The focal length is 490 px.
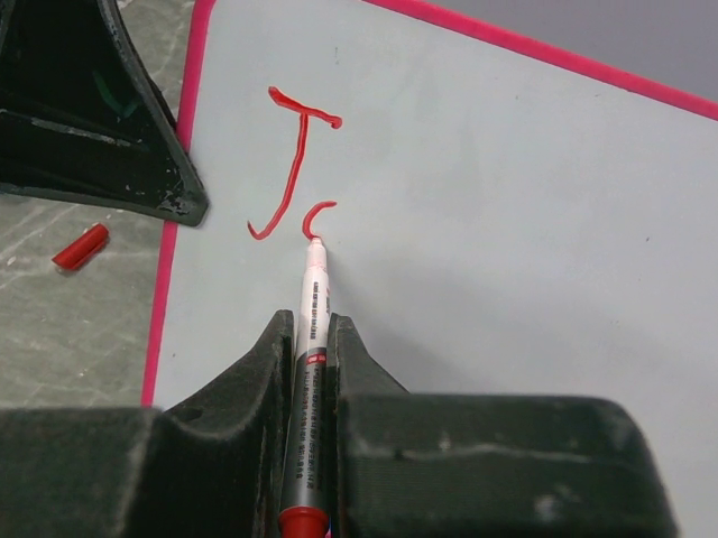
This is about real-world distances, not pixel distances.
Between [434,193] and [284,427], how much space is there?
126 millimetres

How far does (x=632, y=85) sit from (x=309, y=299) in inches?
5.78

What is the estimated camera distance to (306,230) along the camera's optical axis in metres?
0.205

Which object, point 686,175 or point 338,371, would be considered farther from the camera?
point 686,175

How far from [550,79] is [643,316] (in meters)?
0.131

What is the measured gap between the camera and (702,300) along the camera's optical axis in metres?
0.242

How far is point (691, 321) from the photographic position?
0.812 ft

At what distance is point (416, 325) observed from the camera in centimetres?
23.4

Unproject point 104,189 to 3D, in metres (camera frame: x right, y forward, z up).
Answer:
(-0.091, 0.169, 0.028)

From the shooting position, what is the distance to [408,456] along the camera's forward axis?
33mm

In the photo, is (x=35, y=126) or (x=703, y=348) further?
(x=703, y=348)

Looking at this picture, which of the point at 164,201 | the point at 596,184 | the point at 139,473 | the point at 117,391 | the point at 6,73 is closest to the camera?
the point at 139,473

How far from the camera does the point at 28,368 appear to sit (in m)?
0.307

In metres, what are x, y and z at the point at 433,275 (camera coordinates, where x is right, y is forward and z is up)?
(0.033, 0.221, -0.003)

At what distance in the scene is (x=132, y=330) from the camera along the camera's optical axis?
33.8 centimetres

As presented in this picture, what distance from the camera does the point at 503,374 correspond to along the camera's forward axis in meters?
0.253

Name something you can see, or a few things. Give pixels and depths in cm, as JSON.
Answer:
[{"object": "marker", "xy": [314, 280], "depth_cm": 16.6}]

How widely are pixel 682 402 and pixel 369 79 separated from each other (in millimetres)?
247
